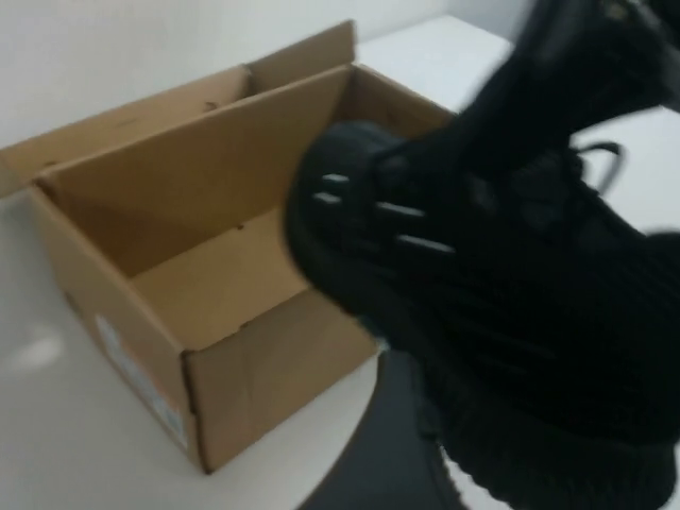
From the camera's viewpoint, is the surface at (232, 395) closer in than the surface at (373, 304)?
Nope
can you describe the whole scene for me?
an open, empty-looking cardboard box sits on a white surface, with a label on one of its sides. a dark shoe is up close on the right, partly in front of the box, with dark gripper fingers around it.
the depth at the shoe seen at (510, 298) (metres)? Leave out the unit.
0.238
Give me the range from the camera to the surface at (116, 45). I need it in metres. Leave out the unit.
0.712
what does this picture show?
it shows a black shoe close to the camera next to an open brown cardboard box on a white surface.
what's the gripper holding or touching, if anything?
it looks like it's holding a dark shoe.
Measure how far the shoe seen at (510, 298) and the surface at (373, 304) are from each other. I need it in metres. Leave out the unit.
0.060
